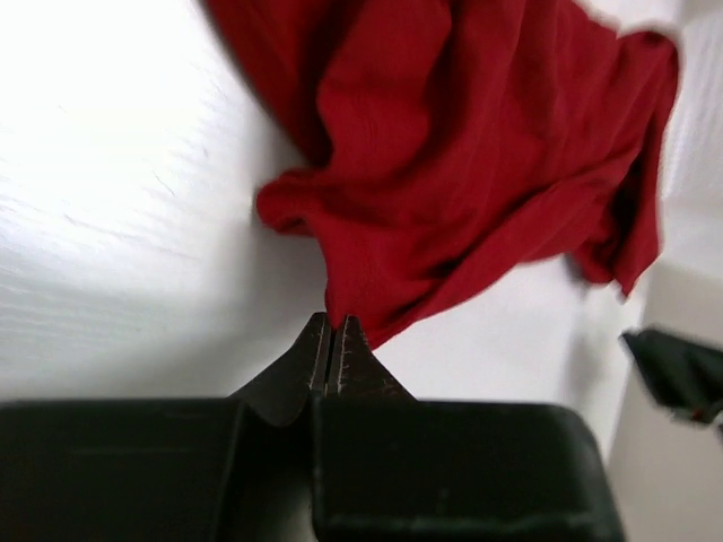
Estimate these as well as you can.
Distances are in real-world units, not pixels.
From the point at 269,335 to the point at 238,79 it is 9 centimeters.
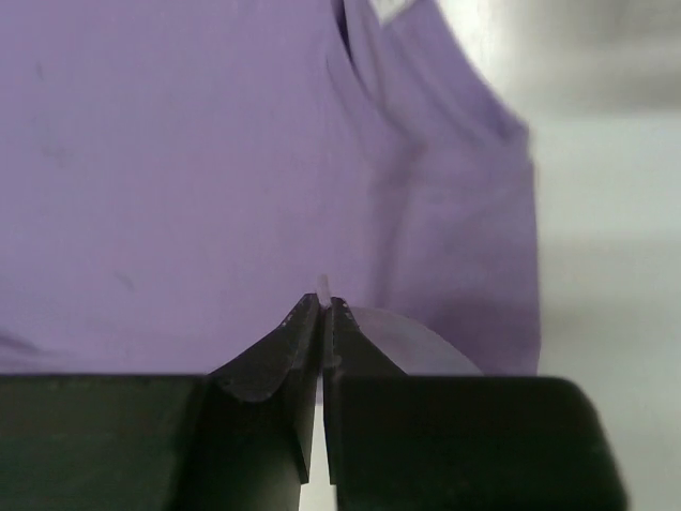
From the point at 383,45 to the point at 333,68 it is 3 centimeters.
